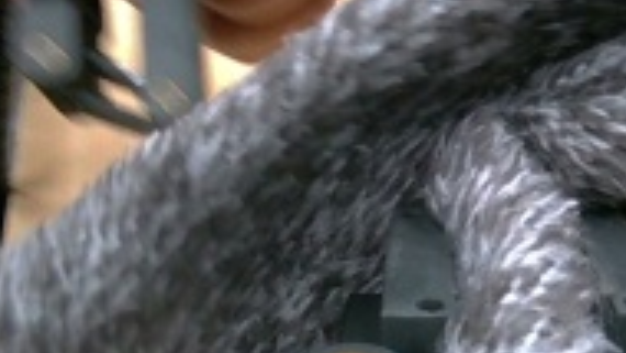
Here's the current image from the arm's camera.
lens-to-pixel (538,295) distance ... 2.8 in
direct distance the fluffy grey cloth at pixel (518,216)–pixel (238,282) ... 1.4 in
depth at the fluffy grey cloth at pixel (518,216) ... 3.2 in
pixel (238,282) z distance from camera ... 3.5 in
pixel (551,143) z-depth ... 3.4 in
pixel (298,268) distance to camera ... 3.6 in
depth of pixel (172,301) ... 3.5 in
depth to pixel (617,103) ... 3.3 in
